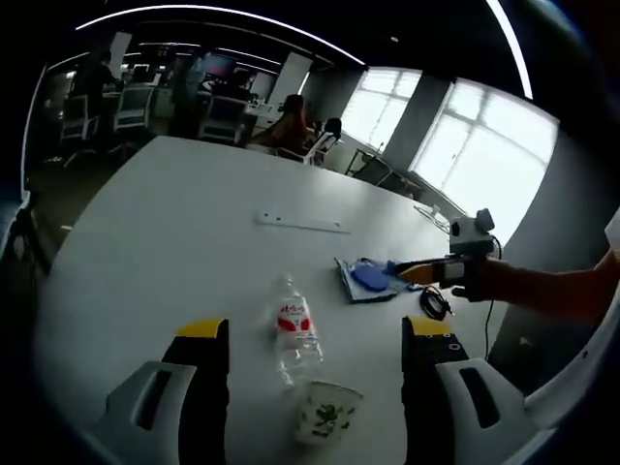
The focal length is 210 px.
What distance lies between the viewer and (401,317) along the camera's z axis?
403mm

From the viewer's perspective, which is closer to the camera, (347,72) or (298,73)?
(347,72)

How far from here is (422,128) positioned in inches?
96.78

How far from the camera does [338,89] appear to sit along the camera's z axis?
4346 millimetres

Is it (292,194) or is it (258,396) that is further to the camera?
(292,194)

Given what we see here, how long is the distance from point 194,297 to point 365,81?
5019 mm

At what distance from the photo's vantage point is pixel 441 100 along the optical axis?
213.0cm

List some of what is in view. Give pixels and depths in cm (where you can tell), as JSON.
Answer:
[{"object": "white desk", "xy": [165, 232], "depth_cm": 31.7}, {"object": "paper cup", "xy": [325, 415]}, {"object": "clear water bottle", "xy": [295, 329]}]

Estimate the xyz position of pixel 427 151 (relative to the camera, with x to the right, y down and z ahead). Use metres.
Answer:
(1.625, -1.151, 2.484)

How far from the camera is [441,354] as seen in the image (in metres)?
0.064

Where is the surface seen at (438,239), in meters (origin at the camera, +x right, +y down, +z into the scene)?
(0.716, 0.052, 1.038)

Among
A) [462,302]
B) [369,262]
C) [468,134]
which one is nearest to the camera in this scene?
[369,262]

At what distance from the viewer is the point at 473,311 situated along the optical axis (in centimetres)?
54.3

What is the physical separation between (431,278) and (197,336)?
0.912ft

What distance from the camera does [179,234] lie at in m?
0.334

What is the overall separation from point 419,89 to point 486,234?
3.487 m

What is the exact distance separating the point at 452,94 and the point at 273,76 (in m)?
4.923

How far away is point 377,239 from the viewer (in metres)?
0.674
